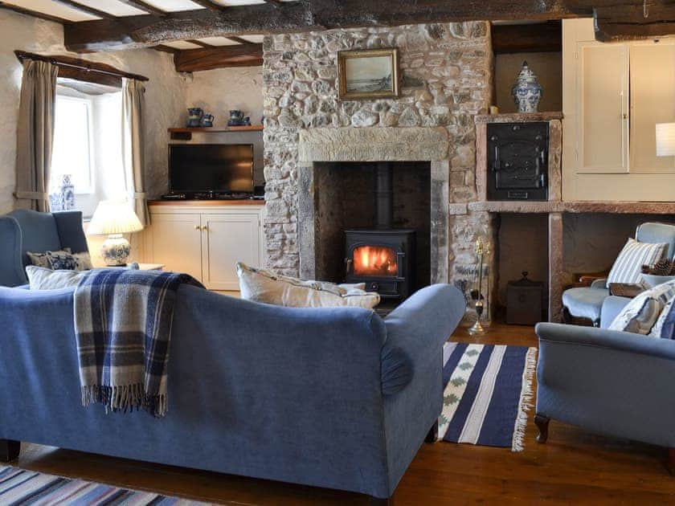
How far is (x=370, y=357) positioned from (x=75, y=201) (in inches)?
205

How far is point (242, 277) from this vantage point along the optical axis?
2.97 m

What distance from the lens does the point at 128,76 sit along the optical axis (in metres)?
7.05

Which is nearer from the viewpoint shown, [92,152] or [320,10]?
[320,10]

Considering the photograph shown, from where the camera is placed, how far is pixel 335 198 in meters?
7.13

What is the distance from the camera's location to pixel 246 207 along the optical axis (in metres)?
7.32

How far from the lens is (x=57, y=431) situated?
10.4 feet

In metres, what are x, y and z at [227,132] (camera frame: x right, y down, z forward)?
(-1.19, -1.30, 8.05)

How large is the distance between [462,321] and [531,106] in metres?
1.88

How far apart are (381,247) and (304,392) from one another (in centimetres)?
389

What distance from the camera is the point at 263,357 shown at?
273cm

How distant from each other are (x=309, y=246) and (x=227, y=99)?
2.36 m

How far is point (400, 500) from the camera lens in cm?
295

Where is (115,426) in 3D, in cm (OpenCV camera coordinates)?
(-91, 72, 307)

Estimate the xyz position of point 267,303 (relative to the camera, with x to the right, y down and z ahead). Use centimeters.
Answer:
(-27, 19, 290)

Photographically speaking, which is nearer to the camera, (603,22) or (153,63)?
(603,22)

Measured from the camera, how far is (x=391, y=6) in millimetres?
5383

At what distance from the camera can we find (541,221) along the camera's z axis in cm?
689

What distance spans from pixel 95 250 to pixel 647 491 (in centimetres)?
532

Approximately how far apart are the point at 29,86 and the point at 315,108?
2.32 meters

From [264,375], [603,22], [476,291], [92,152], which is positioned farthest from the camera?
[92,152]

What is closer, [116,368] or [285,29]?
[116,368]

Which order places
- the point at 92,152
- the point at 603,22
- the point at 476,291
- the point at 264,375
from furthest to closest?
the point at 92,152, the point at 476,291, the point at 603,22, the point at 264,375
